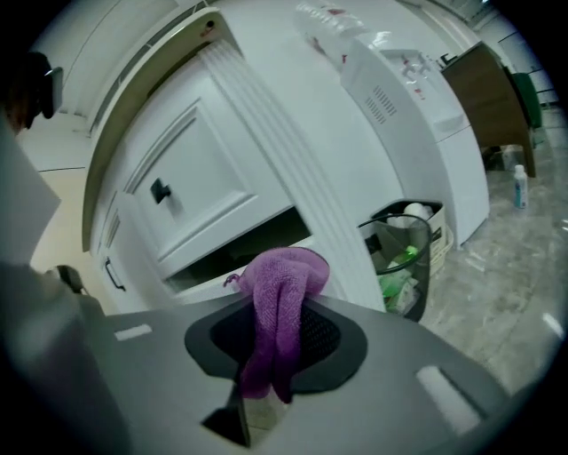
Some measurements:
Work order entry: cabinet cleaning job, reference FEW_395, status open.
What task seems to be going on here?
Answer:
Possibly wiping down furniture
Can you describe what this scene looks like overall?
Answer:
A gripper is holding a purple cloth in front of a white cabinet with dark handles. To the right are a dark bin with rubbish in it, a tall white appliance and a brown desk. The floor is grey and shiny, and a white bottle stands on it.
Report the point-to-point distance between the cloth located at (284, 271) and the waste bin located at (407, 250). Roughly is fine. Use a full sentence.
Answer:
Going straight from the cloth located at (284, 271) to the waste bin located at (407, 250) covers 405 millimetres.
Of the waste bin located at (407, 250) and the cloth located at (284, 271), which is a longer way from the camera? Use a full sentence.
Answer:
From the camera's viewpoint, the farther of the waste bin located at (407, 250) and the cloth located at (284, 271) is the waste bin.
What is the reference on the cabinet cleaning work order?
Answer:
The work order's reference is FEW_395.
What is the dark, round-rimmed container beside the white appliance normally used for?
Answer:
Holding rubbish
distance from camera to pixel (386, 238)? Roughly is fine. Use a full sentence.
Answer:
Pixel (386, 238) lies at roughly 420 millimetres from the camera.
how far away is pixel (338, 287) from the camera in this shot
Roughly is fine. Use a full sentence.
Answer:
Measured from the camera, pixel (338, 287) is 159 millimetres away.
